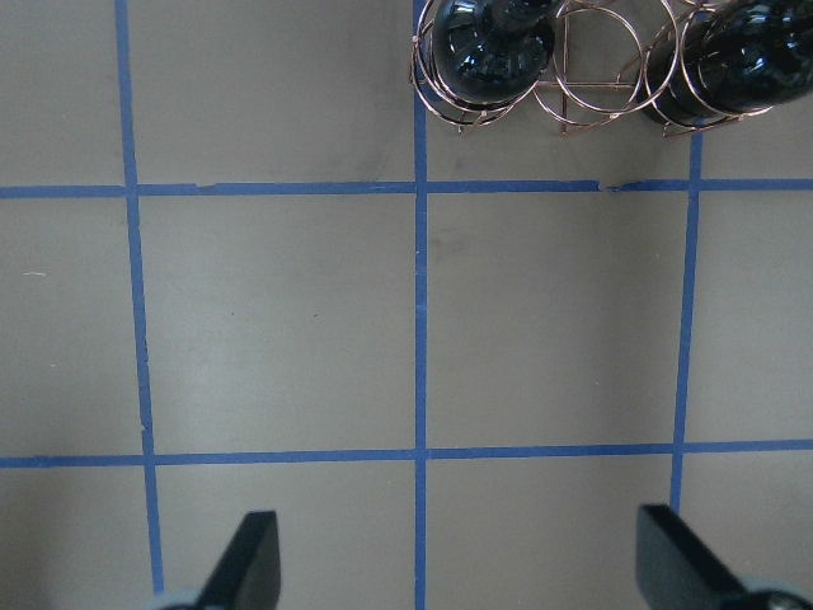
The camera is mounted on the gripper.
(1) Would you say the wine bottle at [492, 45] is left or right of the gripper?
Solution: right
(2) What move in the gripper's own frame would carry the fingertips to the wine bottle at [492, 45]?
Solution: 3.2 cm right; 18.2 cm up; 17.0 cm forward
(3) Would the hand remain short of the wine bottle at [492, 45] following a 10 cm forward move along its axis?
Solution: yep
